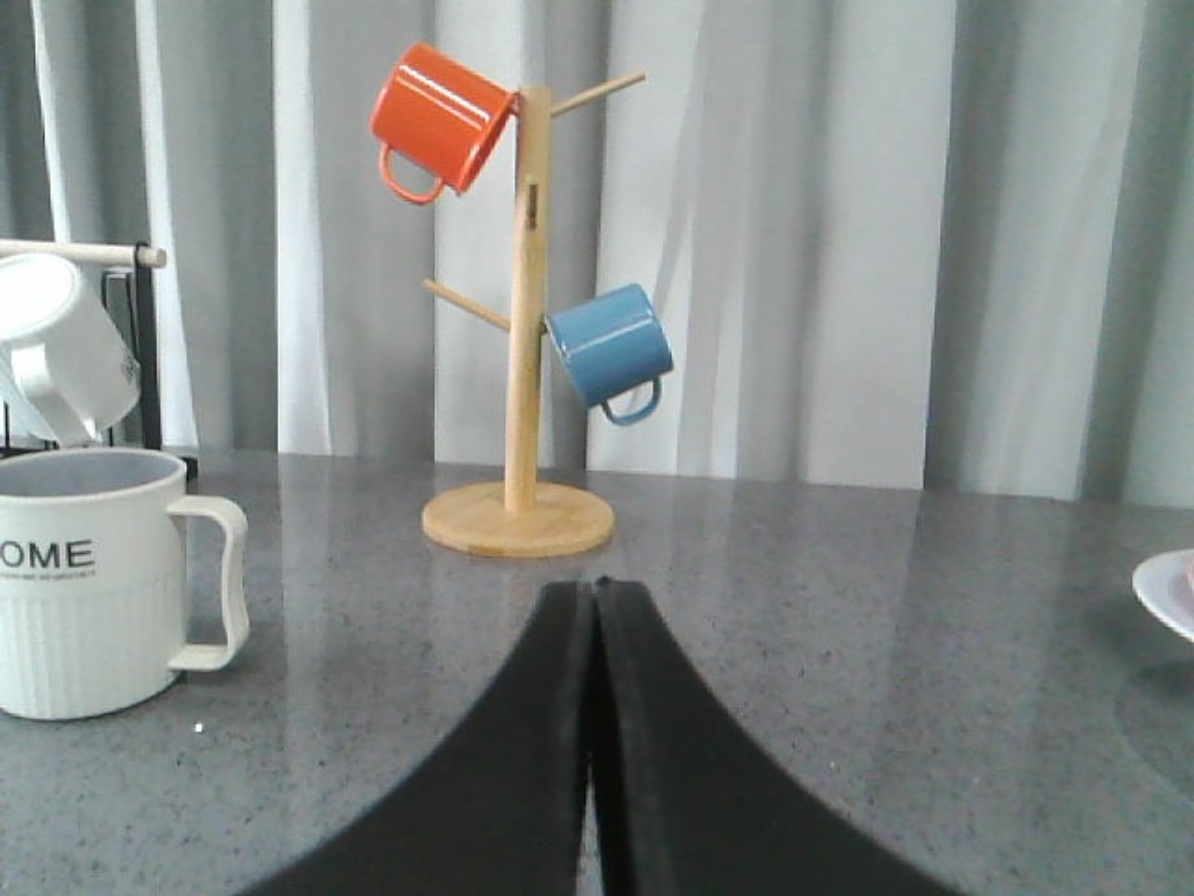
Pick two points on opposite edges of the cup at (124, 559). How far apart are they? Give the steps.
Real size ≈ 12.2 cm
Edge pixels: (124, 448), (124, 706)
Apparent size = 706 - 448 = 258 px
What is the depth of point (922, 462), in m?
0.772
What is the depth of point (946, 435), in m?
0.779
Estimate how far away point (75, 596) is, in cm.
36.9
